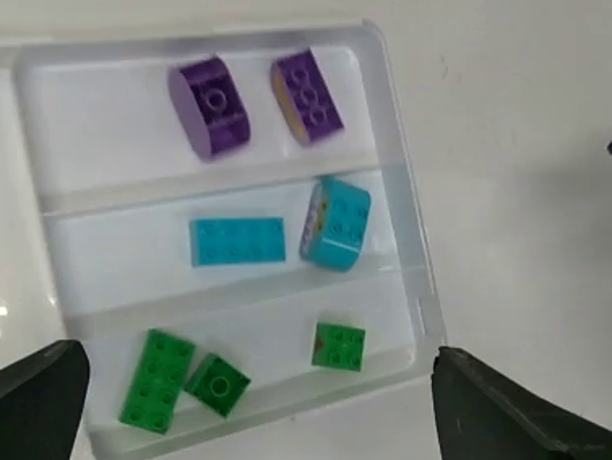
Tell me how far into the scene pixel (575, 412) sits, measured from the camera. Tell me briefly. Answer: Around 57.4 centimeters.
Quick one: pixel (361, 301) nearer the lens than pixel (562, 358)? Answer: yes
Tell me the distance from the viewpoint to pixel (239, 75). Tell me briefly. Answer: 47.4 centimeters.
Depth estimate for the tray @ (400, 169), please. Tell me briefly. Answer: I'd say 49.1 centimeters.
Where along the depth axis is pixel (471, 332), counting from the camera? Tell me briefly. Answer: The camera is 53.6 centimeters from pixel (471, 332).
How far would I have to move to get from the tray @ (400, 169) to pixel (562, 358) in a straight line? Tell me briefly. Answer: I get 24.1 centimeters.
